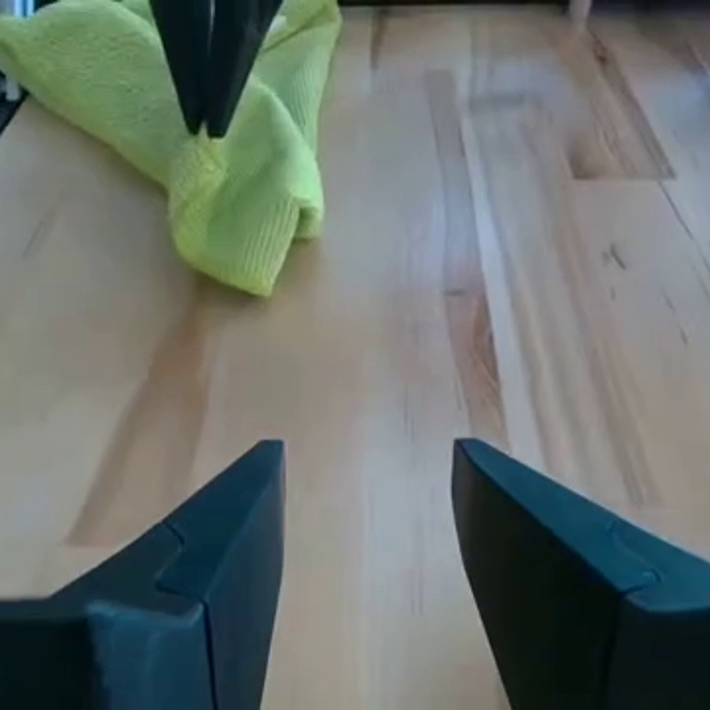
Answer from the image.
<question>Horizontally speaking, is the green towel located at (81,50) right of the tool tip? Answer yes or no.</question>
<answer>No.</answer>
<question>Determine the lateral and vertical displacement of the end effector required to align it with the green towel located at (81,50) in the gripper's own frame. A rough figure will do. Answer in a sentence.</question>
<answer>To center the green towel located at (81,50) on the tool axis, the gripper moves 0.12 m left and 0.09 m up.</answer>
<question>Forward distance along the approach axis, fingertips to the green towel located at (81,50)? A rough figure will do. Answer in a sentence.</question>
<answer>The remaining forward travel before the fingers are even with the green towel located at (81,50) is 0.25 m.</answer>
